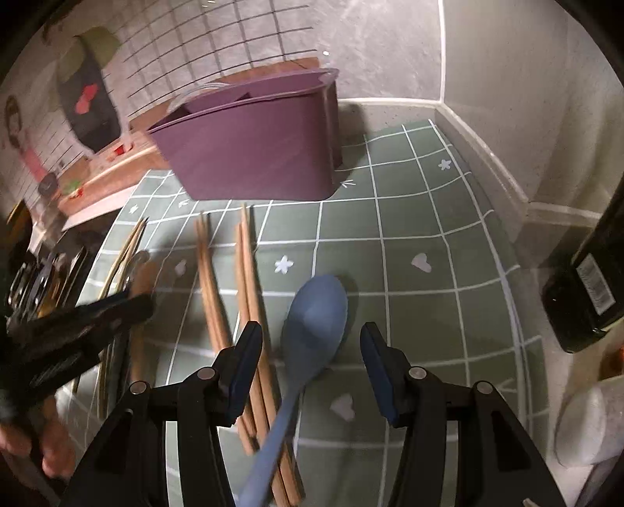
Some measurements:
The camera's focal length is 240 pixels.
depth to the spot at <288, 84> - 183 mm
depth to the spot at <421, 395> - 64 mm
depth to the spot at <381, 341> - 98 mm
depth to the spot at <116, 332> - 112 mm
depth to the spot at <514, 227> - 115 mm
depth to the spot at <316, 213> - 204 mm
